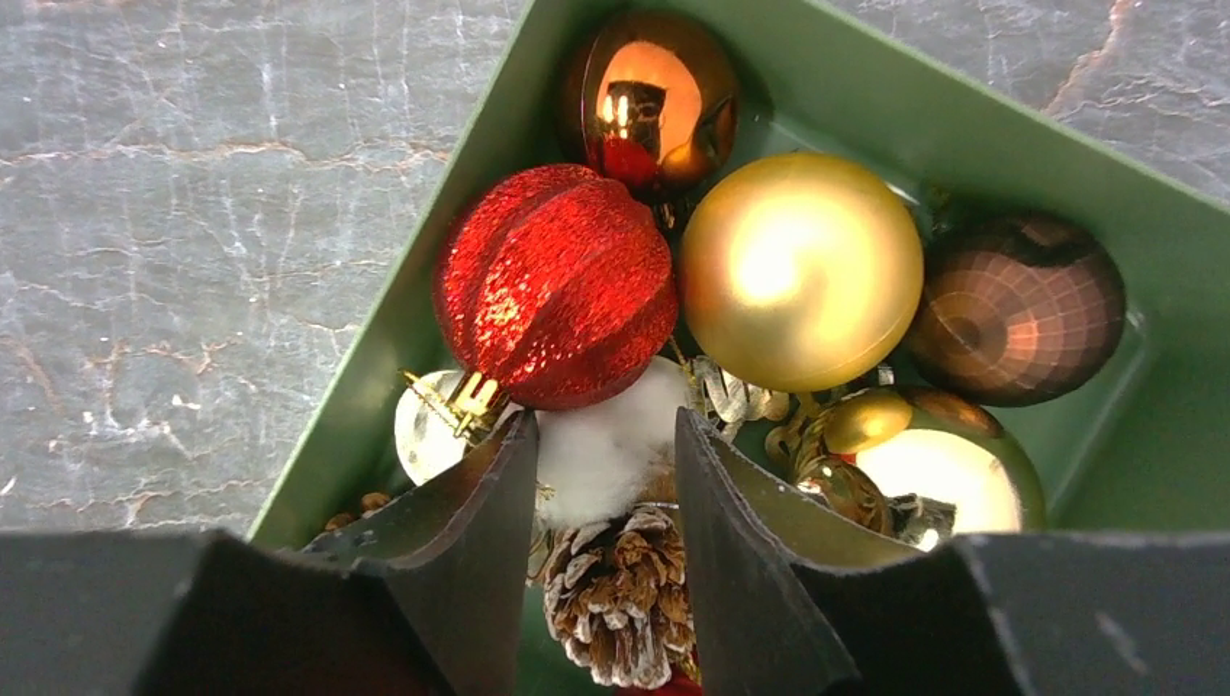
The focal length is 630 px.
The real-world width of the glittery red bauble seen at (x=557, y=303) is close to 5cm.
Between the glittery red bauble seen at (x=557, y=303) and the matt green tray seen at (x=852, y=97), the distance is 9cm.
The camera sees the glittery red bauble seen at (x=557, y=303) at a depth of 12cm.
The matt green tray sits 15cm from the camera.
The depth of the white cotton ball ornament seen at (x=604, y=441) is 15cm.
